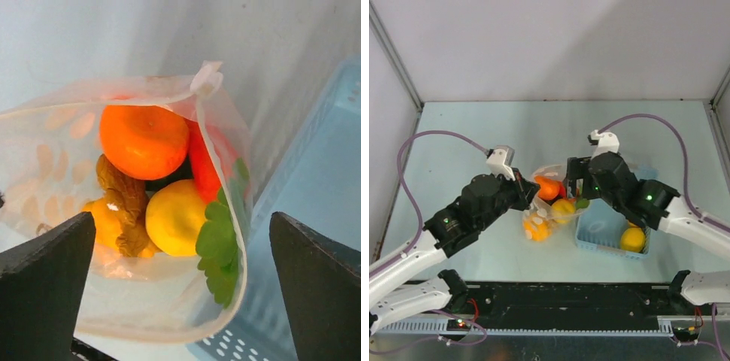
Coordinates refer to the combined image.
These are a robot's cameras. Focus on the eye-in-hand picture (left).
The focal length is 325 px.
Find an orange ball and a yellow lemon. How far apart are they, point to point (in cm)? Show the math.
Orange ball: at (144, 141), depth ≈ 26.3 cm
Yellow lemon: at (177, 217), depth ≈ 28.4 cm
Gap across the image ≈ 6.9 cm
Depth gap = 28.4 - 26.3 = 2.1 cm
Total distance = sqrt(gap across the image^2 + depth gap^2) = sqrt(6.9^2 + 2.1^2) = 7.2 cm
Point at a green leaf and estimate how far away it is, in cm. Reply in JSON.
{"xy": [222, 243], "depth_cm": 19.1}
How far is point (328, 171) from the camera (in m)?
0.34
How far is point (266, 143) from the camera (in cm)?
36.5
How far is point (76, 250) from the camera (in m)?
0.12
